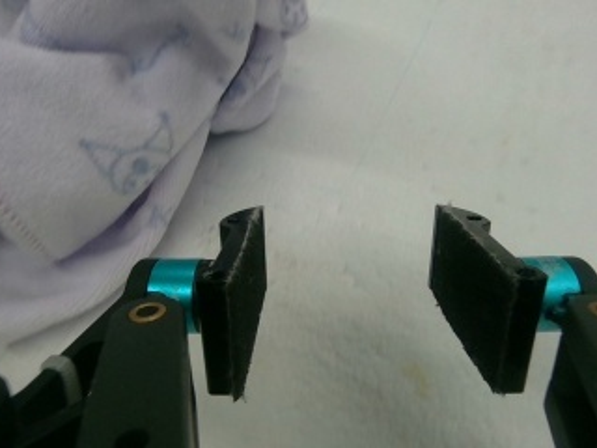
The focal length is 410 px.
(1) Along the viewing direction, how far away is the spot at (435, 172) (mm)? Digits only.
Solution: 165
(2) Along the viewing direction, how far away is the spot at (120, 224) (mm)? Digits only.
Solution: 158
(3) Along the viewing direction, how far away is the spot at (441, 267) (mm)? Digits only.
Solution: 96
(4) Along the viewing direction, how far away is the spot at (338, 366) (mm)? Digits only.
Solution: 130
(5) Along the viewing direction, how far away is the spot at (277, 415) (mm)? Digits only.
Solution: 126
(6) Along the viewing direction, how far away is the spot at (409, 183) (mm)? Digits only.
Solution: 164
